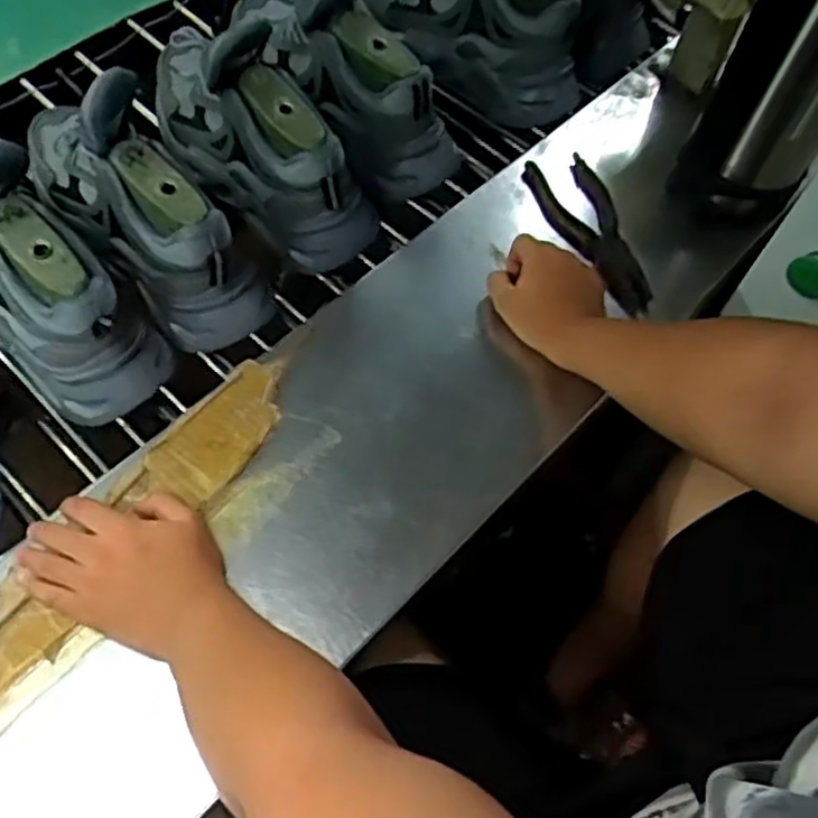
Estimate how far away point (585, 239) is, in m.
0.76
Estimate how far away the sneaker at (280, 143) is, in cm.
73.9
